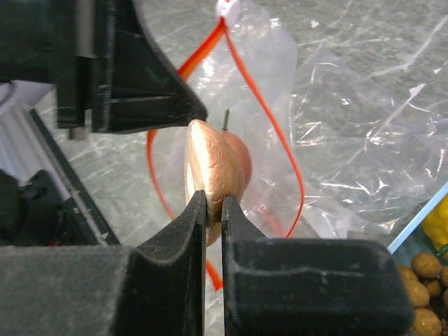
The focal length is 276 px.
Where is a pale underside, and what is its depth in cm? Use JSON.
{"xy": [213, 168], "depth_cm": 14.0}
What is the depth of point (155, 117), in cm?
19.2
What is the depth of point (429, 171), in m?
0.308
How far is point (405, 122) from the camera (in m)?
0.334
